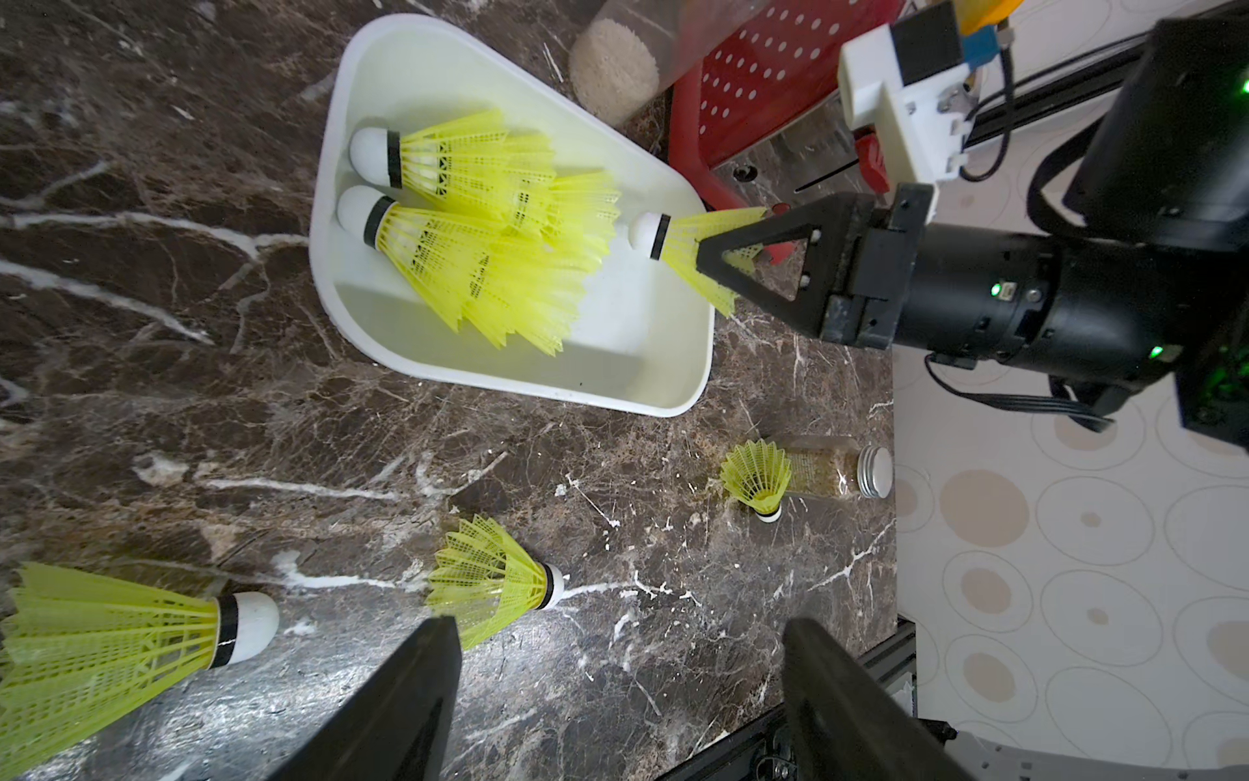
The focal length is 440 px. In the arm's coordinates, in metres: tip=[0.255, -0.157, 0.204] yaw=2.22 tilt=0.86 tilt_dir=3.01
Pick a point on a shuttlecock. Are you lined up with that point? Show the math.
Shuttlecock: at (101, 638)
Going straight down, the gripper lands at: (401, 515)
Error right in the image ≈ -0.103 m
Error up in the image ≈ -0.023 m
Image right, in the arm's axes = (cos(yaw), sin(yaw)) = (cos(2.22), sin(2.22)) = (-0.605, 0.797)
Image up, in the arm's axes = (-sin(yaw), cos(yaw)) = (-0.797, -0.605)
Move = error right × image right + error up × image up = -0.103 × (-0.605, 0.797) + (-0.023) × (-0.797, -0.605) = (0.081, -0.068) m
Target = tip + move = (0.255, -0.157) + (0.081, -0.068) = (0.336, -0.225) m
Distance to move = √(0.081² + (-0.068)²) = 0.106 m
Lined up (within 0.02 m)? 0.106 ≥ 0.02, so no
